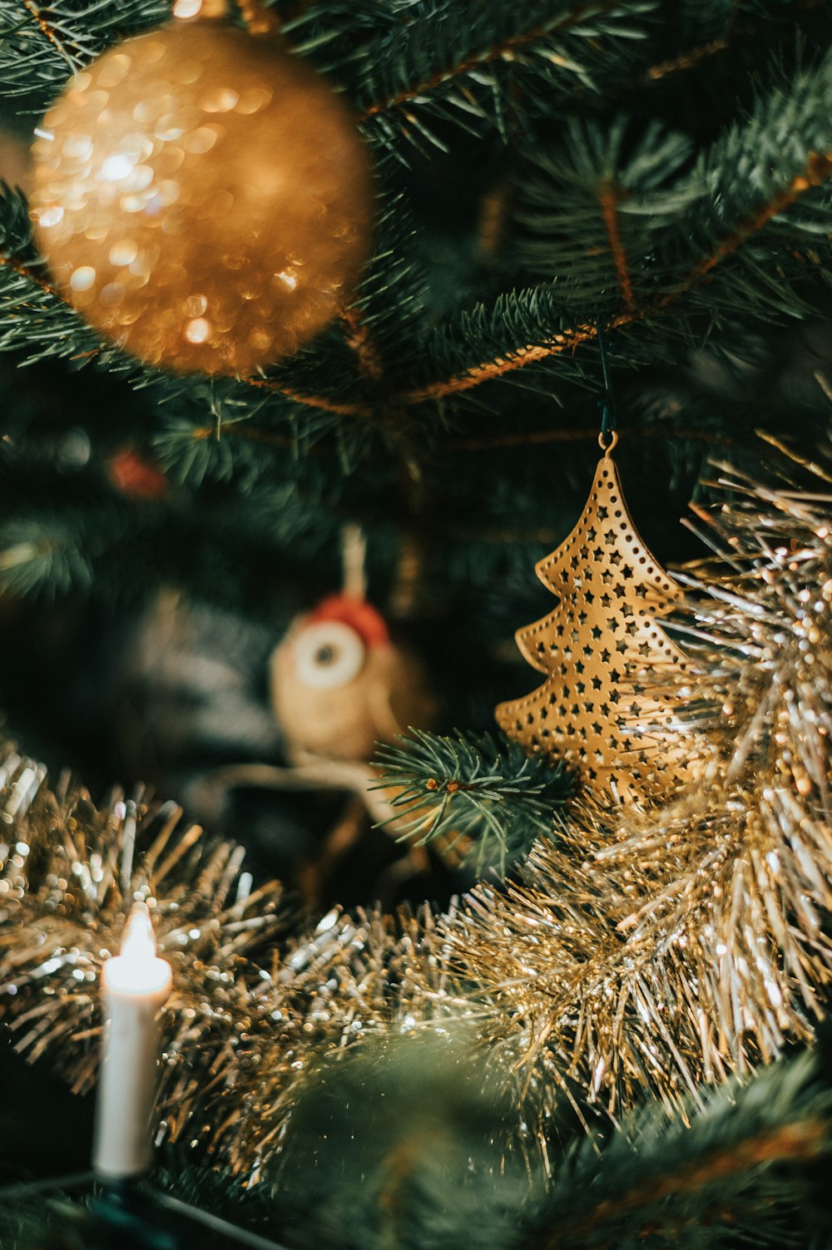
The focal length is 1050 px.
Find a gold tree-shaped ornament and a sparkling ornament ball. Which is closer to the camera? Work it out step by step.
Gold tree-shaped ornament: at (602, 656), depth: about 24.7 cm
Sparkling ornament ball: at (203, 199), depth: about 21.1 cm
Comparison: 21.1 < 24.7
Answer: sparkling ornament ball
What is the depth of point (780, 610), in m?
0.203
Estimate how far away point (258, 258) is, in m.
0.222
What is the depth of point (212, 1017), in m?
0.274
